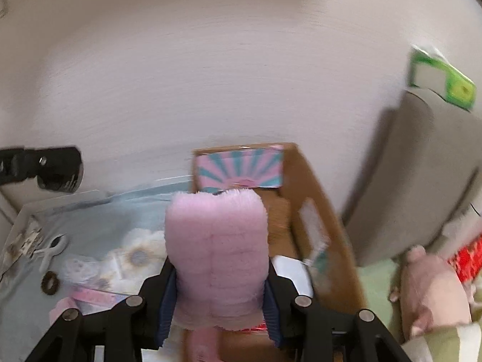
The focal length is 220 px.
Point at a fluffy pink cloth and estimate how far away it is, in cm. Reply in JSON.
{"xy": [216, 237], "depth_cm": 9.1}
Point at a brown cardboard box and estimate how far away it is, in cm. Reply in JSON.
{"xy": [241, 349], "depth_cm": 21.9}
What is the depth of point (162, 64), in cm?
24.9
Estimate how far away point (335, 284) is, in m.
0.20
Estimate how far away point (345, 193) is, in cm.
47.0
